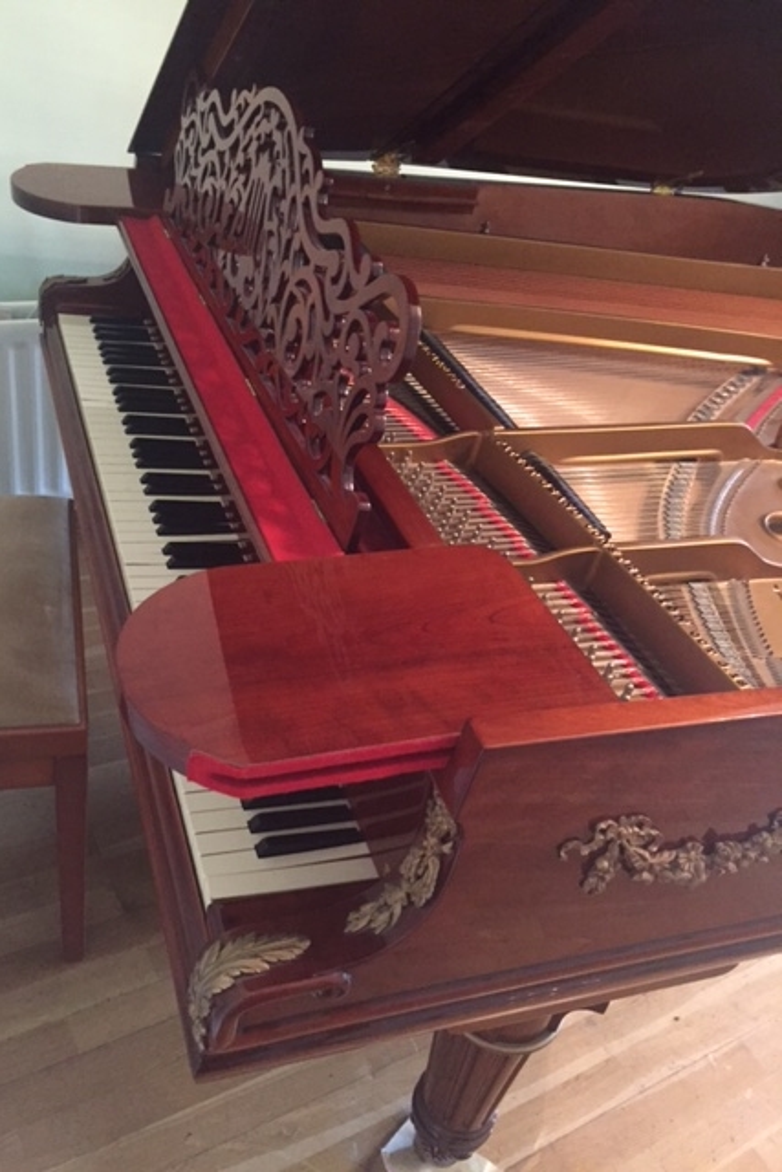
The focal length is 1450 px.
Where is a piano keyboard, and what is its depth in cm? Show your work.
Pixel: (185, 552)
Edge pixels: (103, 326), (290, 887)
Apparent size = √((290 - 103)² + (887 - 326)²) = 591 px
Actual size ≈ 70.3 cm
Distance = focal length × actual size / apparent size = 1450 × 70.3 / 591 = 172.5 cm
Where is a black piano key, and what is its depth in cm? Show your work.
Pixel: (306, 841)
Edge pixels: (255, 850), (359, 834)
Apparent size = √((359 - 255)² + (850 - 834)²) = 105 px
Actual size ≈ 9.9 cm
Distance = focal length × actual size / apparent size = 1450 × 9.9 / 105 = 136.7 cm
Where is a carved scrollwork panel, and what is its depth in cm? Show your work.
Pixel: (292, 282)
Edge pixels: (215, 92), (358, 510)
Apparent size = √((358 - 215)² + (510 - 92)²) = 442 px
Actual size ≈ 50.0 cm
Distance = focal length × actual size / apparent size = 1450 × 50.0 / 442 = 164.0 cm
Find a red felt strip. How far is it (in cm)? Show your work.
Pixel: (228, 403)
Edge pixels: (136, 220), (308, 553)
Apparent size = √((308 - 136)² + (553 - 220)²) = 375 px
Actual size ≈ 43.4 cm
Distance = focal length × actual size / apparent size = 1450 × 43.4 / 375 = 167.8 cm
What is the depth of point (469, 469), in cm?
175.5
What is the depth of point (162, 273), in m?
1.95
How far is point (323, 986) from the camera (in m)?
1.23
